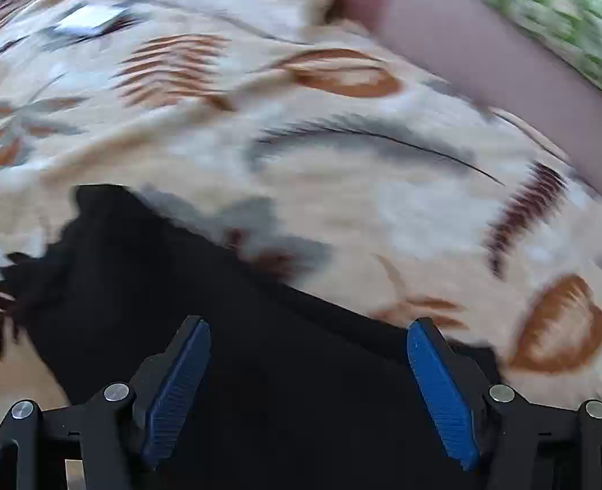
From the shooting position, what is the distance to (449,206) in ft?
1.017

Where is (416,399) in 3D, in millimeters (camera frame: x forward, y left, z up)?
(189, -69, -93)

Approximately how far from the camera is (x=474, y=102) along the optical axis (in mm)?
416

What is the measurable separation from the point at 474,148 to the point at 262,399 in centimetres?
34.5

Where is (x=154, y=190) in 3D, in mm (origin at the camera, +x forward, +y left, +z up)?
(261, 116, 42)

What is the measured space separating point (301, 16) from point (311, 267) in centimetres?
31.6

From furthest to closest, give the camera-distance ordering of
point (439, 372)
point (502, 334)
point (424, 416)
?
point (502, 334) → point (424, 416) → point (439, 372)

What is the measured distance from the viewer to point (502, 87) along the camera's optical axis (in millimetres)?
398

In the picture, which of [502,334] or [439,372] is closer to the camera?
[439,372]

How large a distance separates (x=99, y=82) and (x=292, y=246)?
0.271m

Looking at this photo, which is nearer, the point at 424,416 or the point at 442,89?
the point at 424,416

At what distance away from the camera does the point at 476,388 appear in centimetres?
7.5

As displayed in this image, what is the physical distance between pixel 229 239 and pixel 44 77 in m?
0.307

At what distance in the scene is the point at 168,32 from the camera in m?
0.350

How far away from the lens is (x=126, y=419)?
6.7 cm

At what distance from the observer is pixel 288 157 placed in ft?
0.982

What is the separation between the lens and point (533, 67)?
0.354 meters

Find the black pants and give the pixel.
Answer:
(292, 395)
